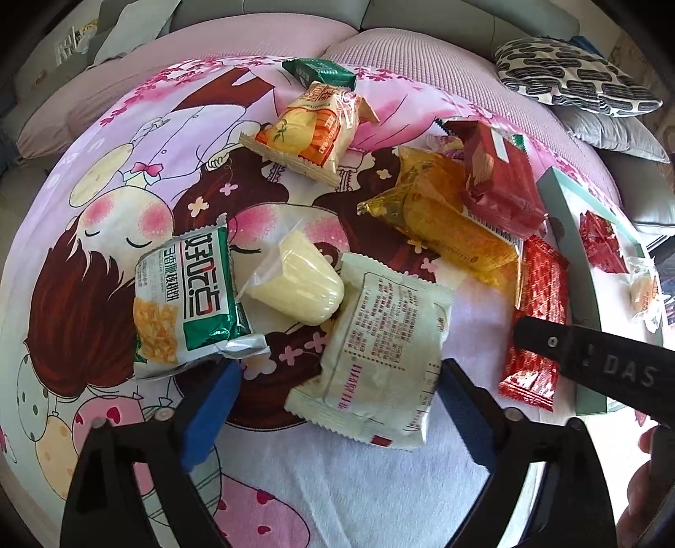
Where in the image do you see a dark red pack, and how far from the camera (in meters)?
(498, 181), 0.097 meters

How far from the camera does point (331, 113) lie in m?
0.133

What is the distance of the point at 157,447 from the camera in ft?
0.165

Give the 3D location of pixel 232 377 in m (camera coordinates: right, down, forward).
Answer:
(-0.043, 0.036, 0.097)

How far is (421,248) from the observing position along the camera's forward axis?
14.7cm

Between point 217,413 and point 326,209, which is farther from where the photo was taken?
point 326,209

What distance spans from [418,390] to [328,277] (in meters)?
0.062

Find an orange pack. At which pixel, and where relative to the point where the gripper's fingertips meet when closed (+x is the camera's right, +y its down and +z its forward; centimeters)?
[317, 127], offset (-1.1, -13.0, 0.0)

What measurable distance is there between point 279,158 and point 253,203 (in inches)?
1.24

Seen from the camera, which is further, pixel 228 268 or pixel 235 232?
pixel 235 232

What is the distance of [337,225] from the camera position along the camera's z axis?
0.145 m

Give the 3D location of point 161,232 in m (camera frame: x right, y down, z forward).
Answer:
(-0.106, -0.035, 0.129)

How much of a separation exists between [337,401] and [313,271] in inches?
2.14

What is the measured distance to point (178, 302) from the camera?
96 millimetres

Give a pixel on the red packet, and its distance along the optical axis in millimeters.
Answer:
(540,304), 135 millimeters

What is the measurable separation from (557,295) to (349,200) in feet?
0.540

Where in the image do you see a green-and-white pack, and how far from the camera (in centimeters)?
(186, 295), 9.8 centimeters

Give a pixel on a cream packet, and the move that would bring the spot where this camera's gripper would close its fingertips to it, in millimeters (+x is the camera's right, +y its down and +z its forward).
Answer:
[380,358], offset (18, -6, -27)

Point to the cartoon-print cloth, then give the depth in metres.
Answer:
[127, 177], 0.127 metres

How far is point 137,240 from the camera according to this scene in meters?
0.123

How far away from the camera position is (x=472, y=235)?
122 mm

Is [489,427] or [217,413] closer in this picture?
[489,427]

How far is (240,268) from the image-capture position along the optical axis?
0.131 m
